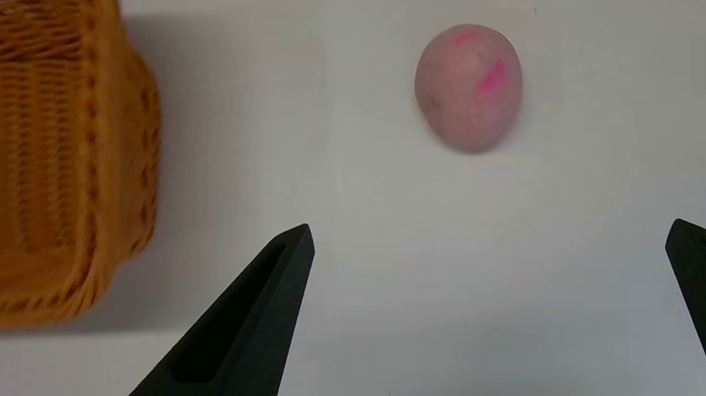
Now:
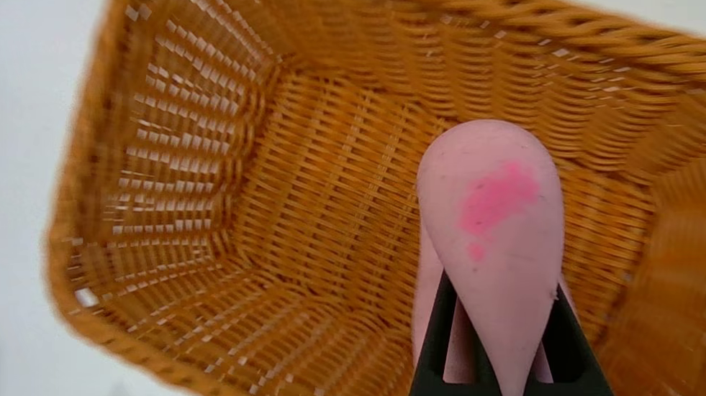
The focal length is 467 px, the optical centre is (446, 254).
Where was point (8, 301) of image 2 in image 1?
out of view
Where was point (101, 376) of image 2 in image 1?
out of view
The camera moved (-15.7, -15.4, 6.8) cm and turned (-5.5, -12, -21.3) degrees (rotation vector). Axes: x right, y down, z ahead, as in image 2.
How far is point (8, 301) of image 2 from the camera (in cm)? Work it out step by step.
Match in image 1: out of view, so can't triangulate
Depth by eye ≈ 38.7 cm
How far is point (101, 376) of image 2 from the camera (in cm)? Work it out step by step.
Match in image 1: out of view, so can't triangulate
Depth by eye ≈ 36.4 cm
